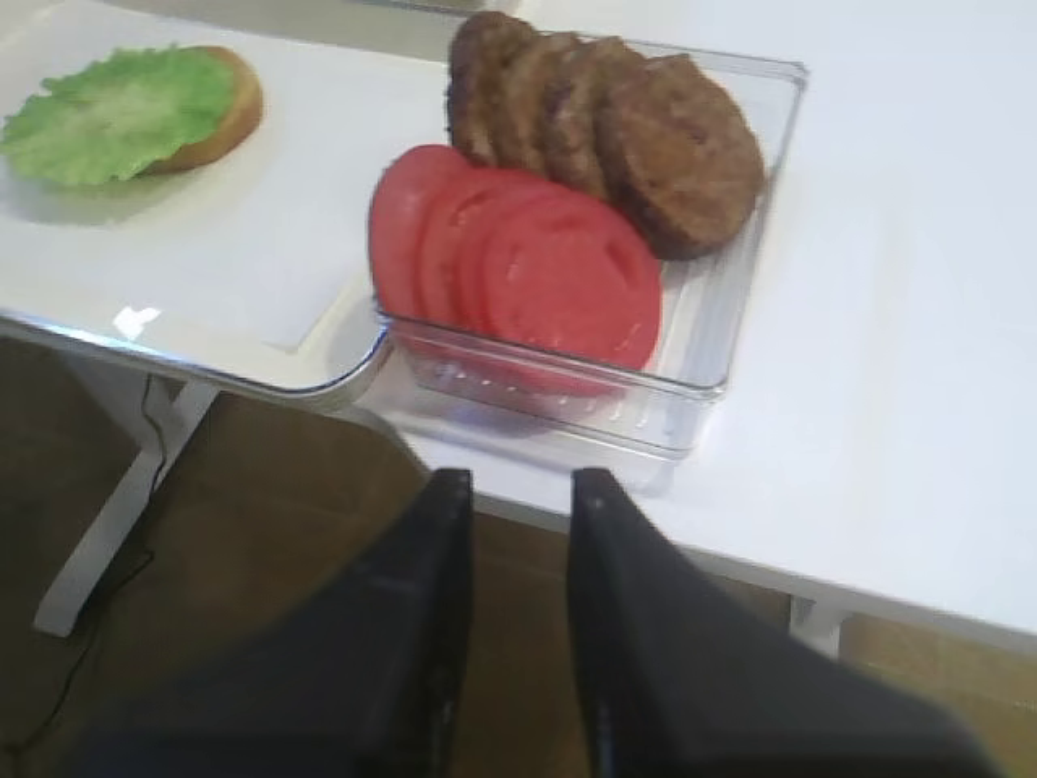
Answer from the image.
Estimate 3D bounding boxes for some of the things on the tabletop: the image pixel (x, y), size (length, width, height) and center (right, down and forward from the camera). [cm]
1. clear plastic tray: [661, 409], [19.6, 11.8, 5.0], [4.4, -7.2, 33.8] cm

